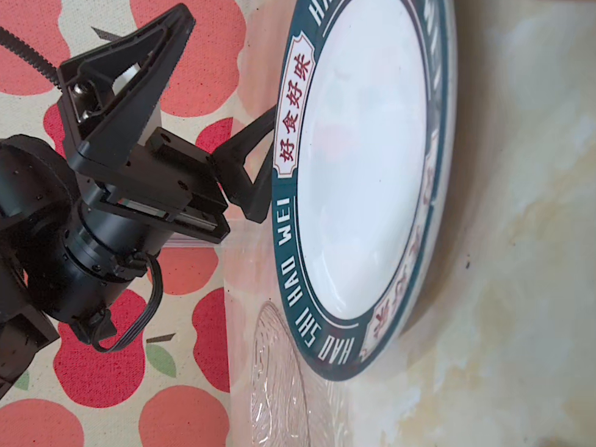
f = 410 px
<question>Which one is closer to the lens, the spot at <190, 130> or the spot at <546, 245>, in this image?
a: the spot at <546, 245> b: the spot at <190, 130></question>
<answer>a</answer>
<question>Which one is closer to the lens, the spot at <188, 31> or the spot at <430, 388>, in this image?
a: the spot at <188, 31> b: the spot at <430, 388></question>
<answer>b</answer>
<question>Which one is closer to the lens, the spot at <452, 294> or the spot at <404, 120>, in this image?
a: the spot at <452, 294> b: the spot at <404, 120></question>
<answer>a</answer>
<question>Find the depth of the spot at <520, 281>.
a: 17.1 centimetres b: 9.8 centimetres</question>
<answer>b</answer>
